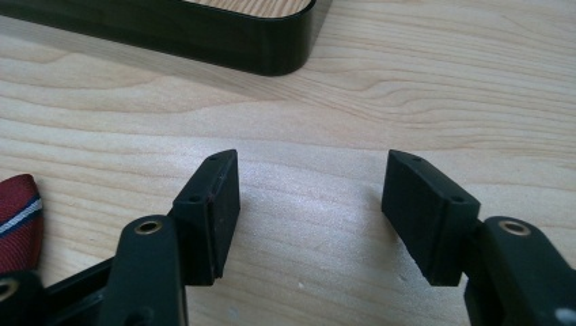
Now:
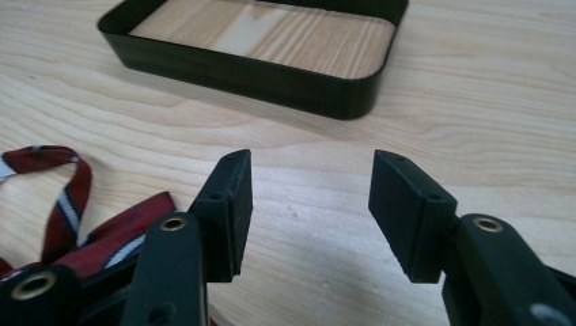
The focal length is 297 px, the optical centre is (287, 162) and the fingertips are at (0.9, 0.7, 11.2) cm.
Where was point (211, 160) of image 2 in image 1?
[98, 131]
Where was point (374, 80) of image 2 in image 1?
[305, 21]
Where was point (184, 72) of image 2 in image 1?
[70, 19]
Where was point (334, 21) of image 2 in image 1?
out of view
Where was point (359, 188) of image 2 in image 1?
[286, 158]
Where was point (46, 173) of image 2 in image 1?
out of view
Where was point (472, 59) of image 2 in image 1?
[419, 5]
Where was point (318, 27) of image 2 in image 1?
out of view
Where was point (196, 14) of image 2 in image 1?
out of view
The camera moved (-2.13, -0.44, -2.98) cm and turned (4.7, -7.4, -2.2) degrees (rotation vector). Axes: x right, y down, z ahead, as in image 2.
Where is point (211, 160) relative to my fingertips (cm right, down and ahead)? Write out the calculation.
Same point in image 1: (98, 131)
Lens distortion: small
With the camera's turn undone = (98, 131) rotated by (-4.7, 7.4, 2.2) degrees = (150, 151)
Disparity in x = 150 - 211 = -61 px
Pixels from centre = 150 - 287 = -137 px
Depth = (focal length · move right - pixels from centre · move ahead) / disparity = (297 · (-2.13) - (-137) · (-2.98)) / (-61) = (-632.61 - 408.26) / (-61) = -1040.87 / (-61) = 17.1 cm
Right of the camera = (x - centre x) · depth / focal length = (211 - 287) · 17.1 / 297 = -4.4 cm
Down from the camera = (y - centre y) · depth / focal length = (160 - 162) · 17.1 / 297 = -0.1 cm
From the fingertips = (right, down, depth) - fingertips = (-4.4, -0.1, 17.1) - (0.9, 0.7, 11.2) = (-5.3, -0.8, 5.9) cm
Would the fingertips close on that exact spot? no
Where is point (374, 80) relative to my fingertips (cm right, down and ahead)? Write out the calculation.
Same point in image 1: (305, 21)
Lens distortion: small
With the camera's turn undone = (305, 21) rotated by (-4.7, 7.4, 2.2) degrees = (348, 49)
Disparity in y = 49 - 80 = -31 px
Pixels from centre = 49 - 162 = -113 px
Depth = (focal length · move down - pixels from centre · move ahead) / disparity = (297 · (-0.44) - (-113) · (-2.98)) / (-31) = (-130.68 - 336.74) / (-31) = -467.42 / (-31) = 15.1 cm
Right of the camera = (x - centre x) · depth / focal length = (374 - 287) · 15.1 / 297 = 4.4 cm
Down from the camera = (y - centre y) · depth / focal length = (80 - 162) · 15.1 / 297 = -4.2 cm
From the fingertips = (right, down, depth) - fingertips = (4.4, -4.2, 15.1) - (0.9, 0.7, 11.2) = (3.5, -4.9, 3.9) cm
Would the fingertips close on that exact spot? no
